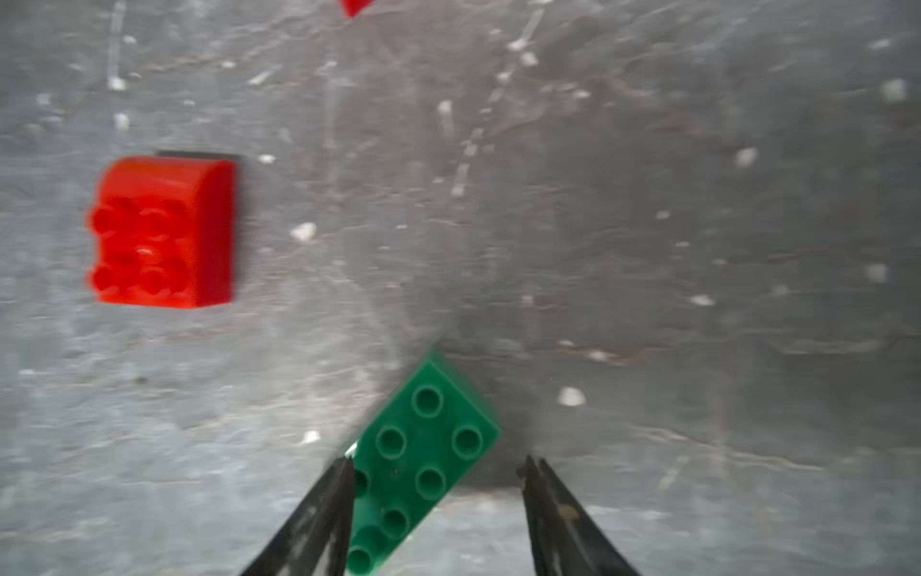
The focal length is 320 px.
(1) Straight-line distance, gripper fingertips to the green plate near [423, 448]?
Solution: 0.4 in, roughly.
